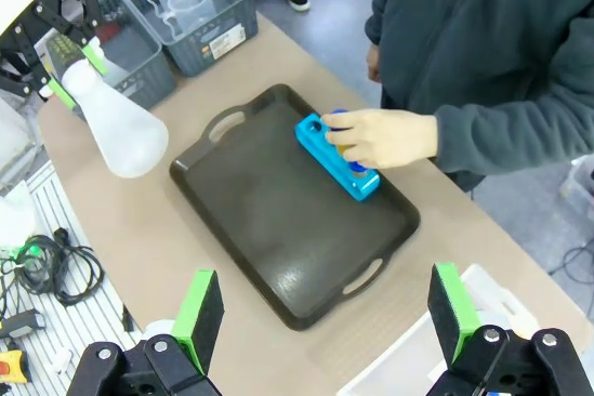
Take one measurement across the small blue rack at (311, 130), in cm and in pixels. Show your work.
Actual span ~ 17.5 cm
Opposite edges: (300, 122), (373, 192)
Span in pixels = sqrt((373 - 300)**2 + (192 - 122)**2) = 101 px
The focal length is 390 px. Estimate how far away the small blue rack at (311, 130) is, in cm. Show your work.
Distance = focal length * actual span / span in pixels = 390 * 17.5 / 101 = 67.6 cm
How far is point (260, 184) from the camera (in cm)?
70.3
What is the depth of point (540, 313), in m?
0.578
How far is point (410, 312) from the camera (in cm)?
60.1
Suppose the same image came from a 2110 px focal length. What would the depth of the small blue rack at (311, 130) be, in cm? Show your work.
Distance = focal length * actual span / span in pixels = 2110 * 17.5 / 101 = 365.6 cm
